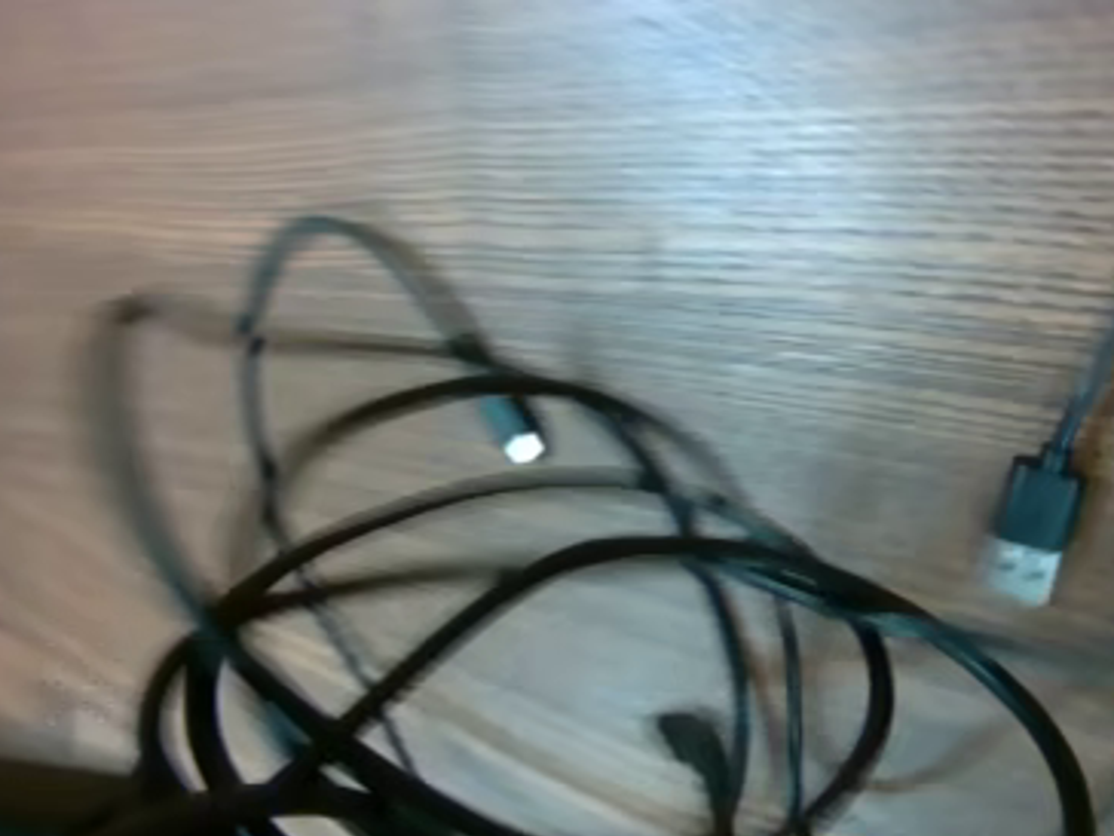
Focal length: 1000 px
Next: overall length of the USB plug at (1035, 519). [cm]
3.1 cm
